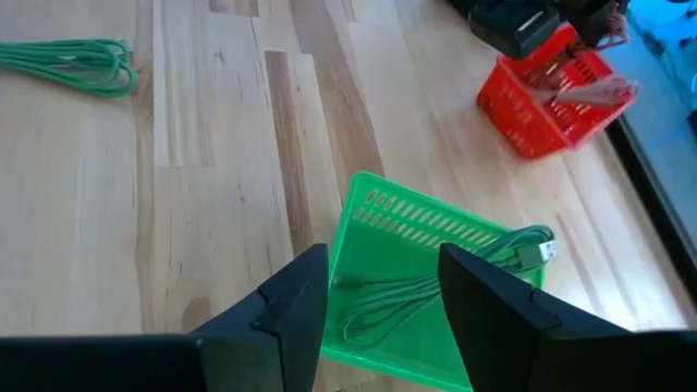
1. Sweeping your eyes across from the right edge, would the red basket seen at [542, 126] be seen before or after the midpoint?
before
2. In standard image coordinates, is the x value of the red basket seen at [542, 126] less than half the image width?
no
